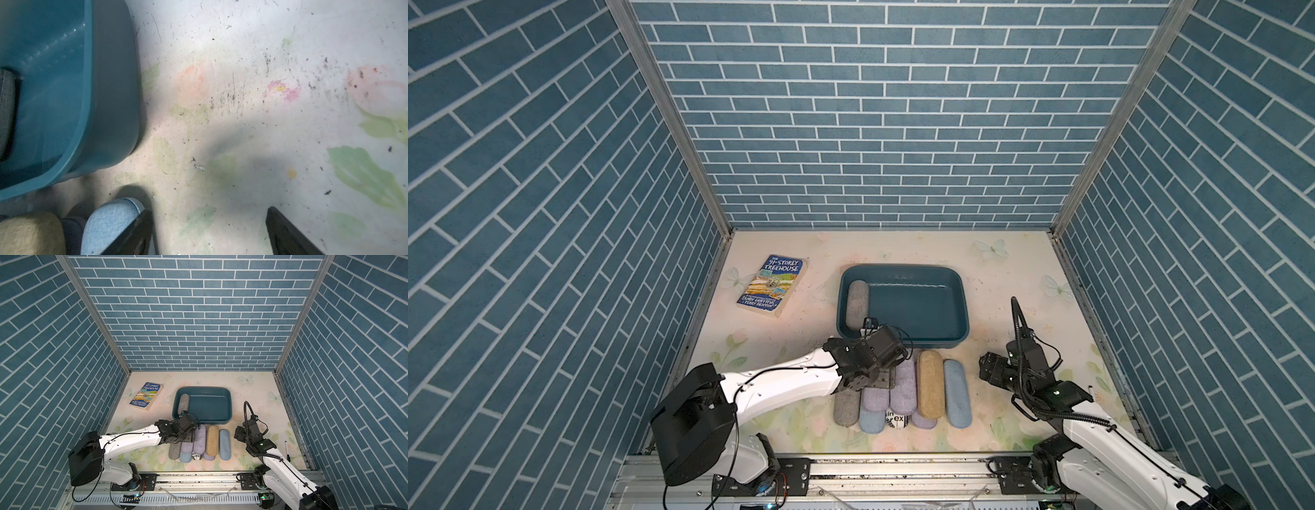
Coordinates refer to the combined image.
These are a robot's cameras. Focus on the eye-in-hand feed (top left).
Query: distance camera the light blue case seen at [111, 223]
Result: About 0.128 metres from the camera.
Query: do i go right to grab the light blue case seen at [111, 223]? (Y/N)
Result: N.
